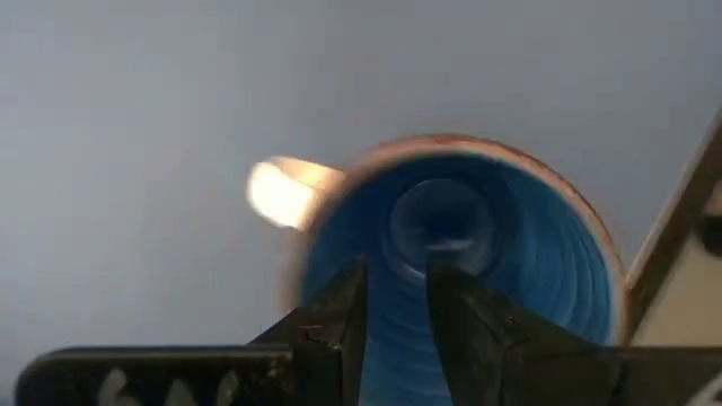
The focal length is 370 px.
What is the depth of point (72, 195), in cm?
16.9
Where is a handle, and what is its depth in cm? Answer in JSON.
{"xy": [289, 181], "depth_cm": 17.1}
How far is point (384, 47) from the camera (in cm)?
15.7
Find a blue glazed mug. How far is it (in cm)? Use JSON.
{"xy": [445, 197], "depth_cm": 17.5}
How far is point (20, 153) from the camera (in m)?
0.16
